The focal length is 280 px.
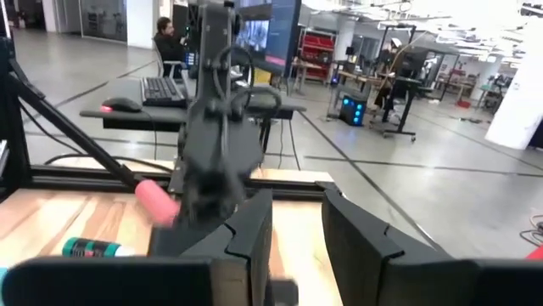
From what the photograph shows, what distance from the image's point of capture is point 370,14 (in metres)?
5.358

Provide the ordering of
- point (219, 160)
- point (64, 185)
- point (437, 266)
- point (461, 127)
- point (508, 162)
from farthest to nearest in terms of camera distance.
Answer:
point (461, 127) > point (508, 162) > point (64, 185) > point (219, 160) > point (437, 266)

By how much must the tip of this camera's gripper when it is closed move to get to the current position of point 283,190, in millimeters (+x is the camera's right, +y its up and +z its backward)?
(22, -77, -614)

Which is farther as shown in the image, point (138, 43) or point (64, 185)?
point (138, 43)

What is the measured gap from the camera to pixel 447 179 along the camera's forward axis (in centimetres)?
340.0

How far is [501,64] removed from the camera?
5.492 metres

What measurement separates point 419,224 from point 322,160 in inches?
49.80

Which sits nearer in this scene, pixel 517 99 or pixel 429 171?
pixel 429 171

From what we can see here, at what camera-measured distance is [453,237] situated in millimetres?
2277

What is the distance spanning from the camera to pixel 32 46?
17.019 ft

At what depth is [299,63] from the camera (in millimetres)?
5694

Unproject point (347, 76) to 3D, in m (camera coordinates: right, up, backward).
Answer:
(1.482, 1.502, -5.364)

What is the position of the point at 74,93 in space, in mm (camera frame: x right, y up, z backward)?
(-2651, 819, -3673)

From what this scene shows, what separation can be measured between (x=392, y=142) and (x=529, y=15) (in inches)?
127.80

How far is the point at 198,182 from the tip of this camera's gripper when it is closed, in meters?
0.138

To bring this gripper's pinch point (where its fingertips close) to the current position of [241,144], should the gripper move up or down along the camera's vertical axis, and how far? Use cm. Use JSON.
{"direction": "up", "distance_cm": 2.7}

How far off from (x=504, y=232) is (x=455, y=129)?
3785 mm

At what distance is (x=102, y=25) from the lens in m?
5.795

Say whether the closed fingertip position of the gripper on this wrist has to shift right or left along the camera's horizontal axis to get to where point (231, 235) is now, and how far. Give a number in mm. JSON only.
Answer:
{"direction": "left", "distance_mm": 20}

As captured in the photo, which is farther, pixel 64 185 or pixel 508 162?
pixel 508 162

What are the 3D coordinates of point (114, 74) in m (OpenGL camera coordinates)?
(-2.718, 1.383, -4.756)

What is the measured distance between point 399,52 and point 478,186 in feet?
7.349

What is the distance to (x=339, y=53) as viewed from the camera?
569.6 centimetres

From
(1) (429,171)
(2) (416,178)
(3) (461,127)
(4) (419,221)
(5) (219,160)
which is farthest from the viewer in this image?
(3) (461,127)

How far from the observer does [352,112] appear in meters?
4.914

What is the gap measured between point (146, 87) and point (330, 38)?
202.26 inches

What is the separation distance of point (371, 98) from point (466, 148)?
1886mm
